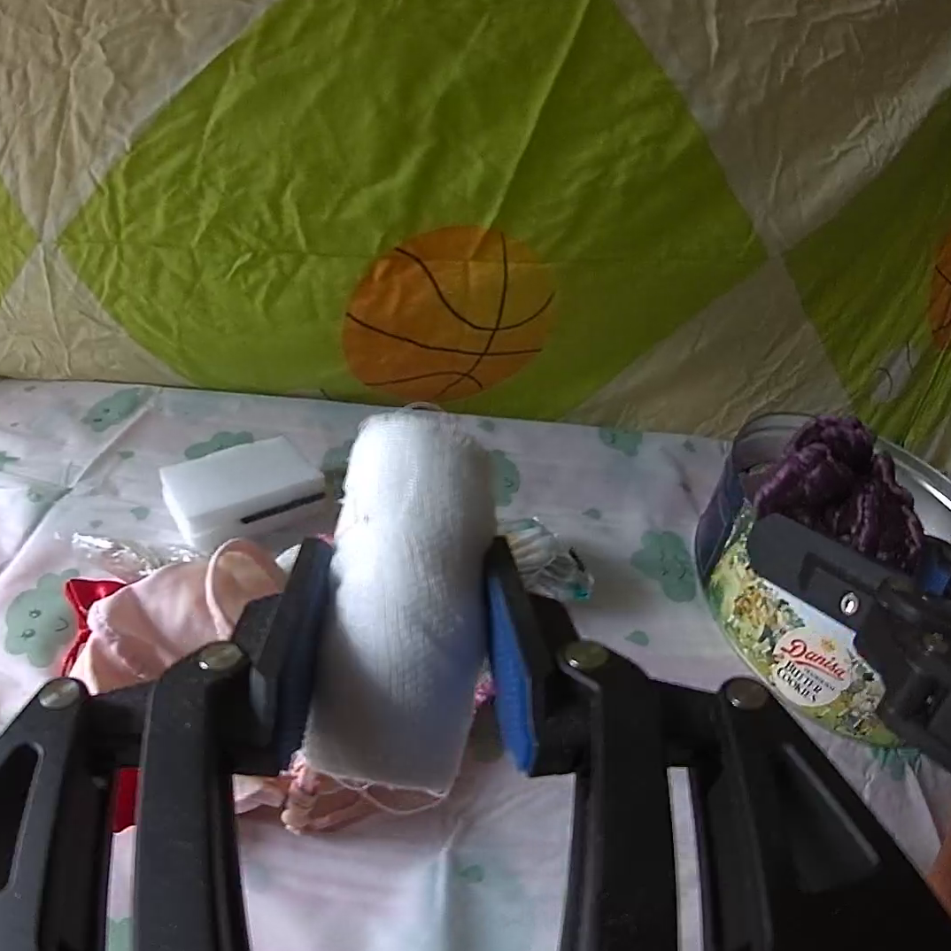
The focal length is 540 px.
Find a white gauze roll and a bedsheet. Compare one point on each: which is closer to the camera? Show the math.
White gauze roll: at (406, 630), depth ≈ 9.1 cm
Bedsheet: at (667, 121), depth ≈ 28.3 cm
Depths: 9.1 < 28.3
Closer to the camera: white gauze roll
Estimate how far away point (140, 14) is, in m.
0.256
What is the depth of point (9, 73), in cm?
26.7
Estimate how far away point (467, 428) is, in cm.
41.4
